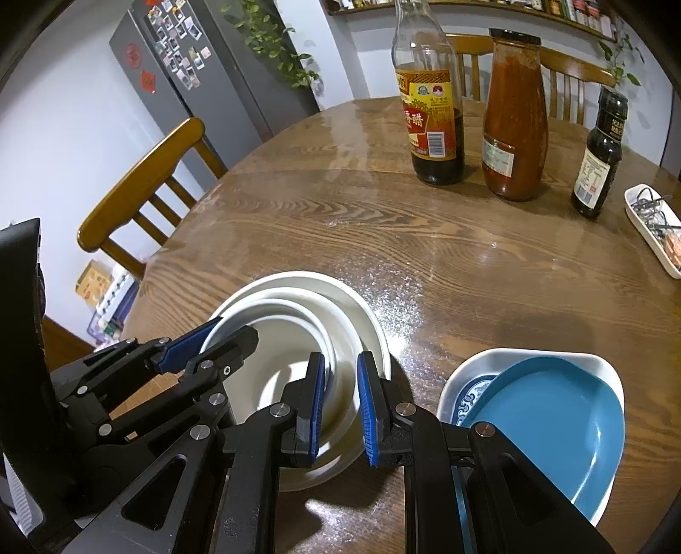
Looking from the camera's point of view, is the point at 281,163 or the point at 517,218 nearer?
the point at 517,218

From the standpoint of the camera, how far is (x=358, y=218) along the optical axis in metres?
0.280

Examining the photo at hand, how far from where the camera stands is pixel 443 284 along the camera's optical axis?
0.209 metres

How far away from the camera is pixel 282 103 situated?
1049 millimetres

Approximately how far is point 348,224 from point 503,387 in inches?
8.58

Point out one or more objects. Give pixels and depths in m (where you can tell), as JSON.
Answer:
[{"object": "white bowls", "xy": [298, 341], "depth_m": 0.171}, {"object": "blue plate", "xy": [553, 409]}]

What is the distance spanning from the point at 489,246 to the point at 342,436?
8.07 inches

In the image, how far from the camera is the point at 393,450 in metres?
0.066

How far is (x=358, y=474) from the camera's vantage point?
0.149m

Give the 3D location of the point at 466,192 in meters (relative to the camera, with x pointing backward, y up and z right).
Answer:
(-0.257, 0.112, 0.146)

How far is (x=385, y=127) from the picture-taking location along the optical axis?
393 millimetres

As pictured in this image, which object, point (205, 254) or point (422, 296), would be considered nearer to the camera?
point (422, 296)

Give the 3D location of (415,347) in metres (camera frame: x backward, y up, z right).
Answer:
(-0.188, -0.042, 0.058)

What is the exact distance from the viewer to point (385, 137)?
370 mm

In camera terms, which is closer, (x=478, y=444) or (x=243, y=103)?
(x=478, y=444)

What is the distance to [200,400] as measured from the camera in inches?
3.45

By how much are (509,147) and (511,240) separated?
0.091 meters

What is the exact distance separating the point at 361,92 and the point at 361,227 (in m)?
1.319
